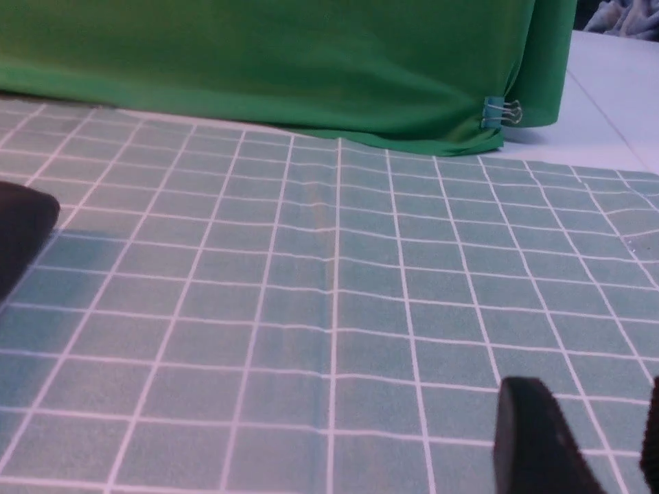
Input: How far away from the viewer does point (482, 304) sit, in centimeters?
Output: The camera is 41.6 centimeters from point (482, 304).
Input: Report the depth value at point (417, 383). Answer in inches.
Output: Its depth is about 13.7 inches.
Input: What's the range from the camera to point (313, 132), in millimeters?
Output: The camera is 665 millimeters from point (313, 132).
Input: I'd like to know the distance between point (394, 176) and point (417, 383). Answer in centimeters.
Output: 27.4 centimeters
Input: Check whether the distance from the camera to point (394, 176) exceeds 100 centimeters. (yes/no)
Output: No
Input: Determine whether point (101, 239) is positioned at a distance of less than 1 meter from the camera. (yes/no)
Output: Yes
